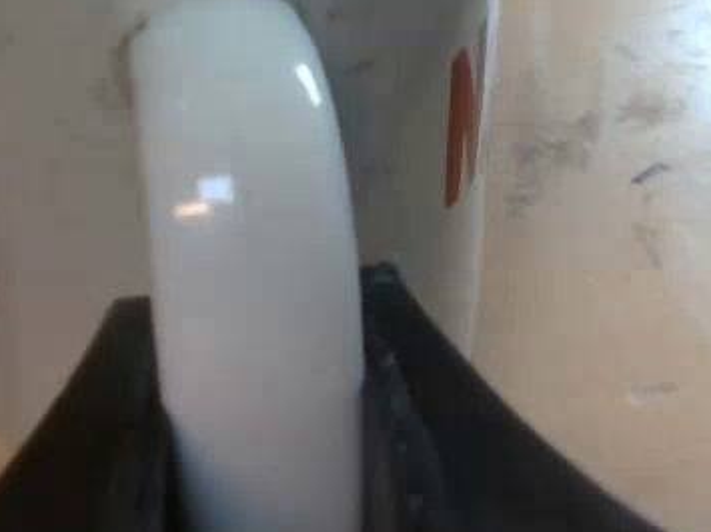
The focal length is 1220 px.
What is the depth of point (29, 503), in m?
0.074
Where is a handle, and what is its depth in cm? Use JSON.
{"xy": [257, 299], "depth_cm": 9.0}
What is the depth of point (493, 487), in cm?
7.4
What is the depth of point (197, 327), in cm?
9.0
